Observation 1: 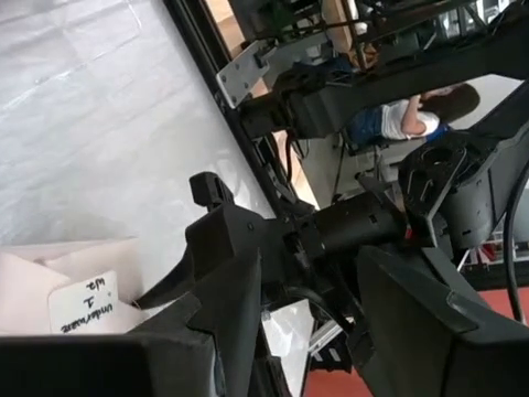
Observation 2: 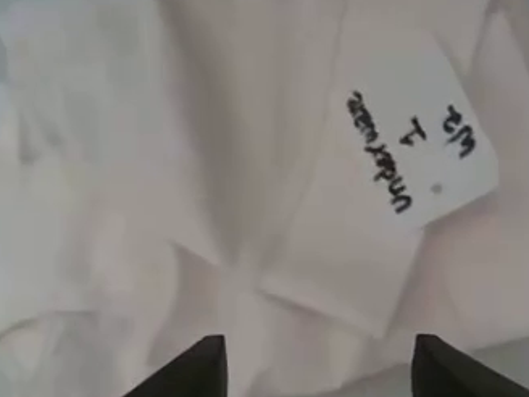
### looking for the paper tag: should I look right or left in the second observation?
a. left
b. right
b

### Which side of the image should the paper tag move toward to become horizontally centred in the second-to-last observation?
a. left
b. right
b

